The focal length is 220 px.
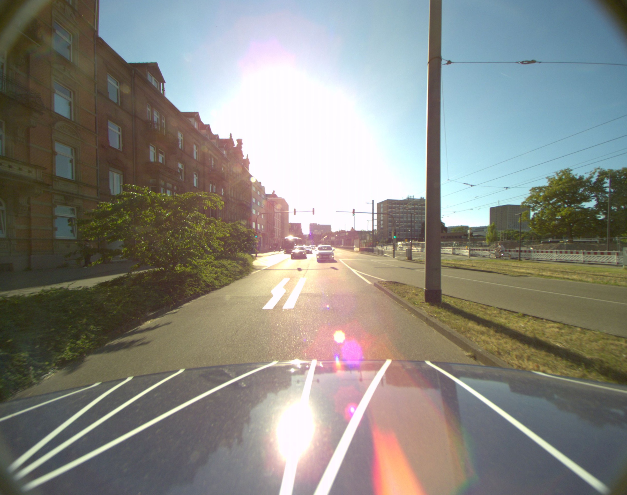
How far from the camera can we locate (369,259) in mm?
20143

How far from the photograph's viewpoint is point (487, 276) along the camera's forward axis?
35.8 ft

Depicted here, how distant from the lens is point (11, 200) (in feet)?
36.1

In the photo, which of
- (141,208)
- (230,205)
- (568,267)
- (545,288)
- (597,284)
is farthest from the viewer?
(230,205)

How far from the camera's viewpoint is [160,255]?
655 cm

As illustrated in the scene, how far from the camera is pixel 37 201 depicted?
1196 cm

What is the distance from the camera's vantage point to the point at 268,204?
66.7m

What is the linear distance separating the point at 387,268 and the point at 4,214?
2032 centimetres

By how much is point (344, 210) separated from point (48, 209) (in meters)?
23.4

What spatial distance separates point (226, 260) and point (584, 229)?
83417mm

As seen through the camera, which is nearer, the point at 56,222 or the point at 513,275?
the point at 513,275

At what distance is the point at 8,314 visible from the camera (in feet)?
10.7

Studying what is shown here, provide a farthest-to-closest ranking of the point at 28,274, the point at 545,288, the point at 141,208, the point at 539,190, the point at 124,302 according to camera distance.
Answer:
the point at 539,190 > the point at 28,274 > the point at 545,288 > the point at 141,208 > the point at 124,302

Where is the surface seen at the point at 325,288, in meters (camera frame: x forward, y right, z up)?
(8.33, 0.40, -1.47)

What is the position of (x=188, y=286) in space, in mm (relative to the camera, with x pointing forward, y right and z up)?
(6771, -3880, -1127)

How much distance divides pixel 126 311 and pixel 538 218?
270 feet

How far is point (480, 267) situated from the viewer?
15116mm

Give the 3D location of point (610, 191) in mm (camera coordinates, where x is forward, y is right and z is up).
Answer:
(48436, 64969, 12788)

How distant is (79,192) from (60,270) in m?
5.05

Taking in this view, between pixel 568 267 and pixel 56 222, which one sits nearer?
pixel 56 222

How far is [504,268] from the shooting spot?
46.8ft

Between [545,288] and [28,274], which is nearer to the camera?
[545,288]

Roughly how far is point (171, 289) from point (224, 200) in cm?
2939
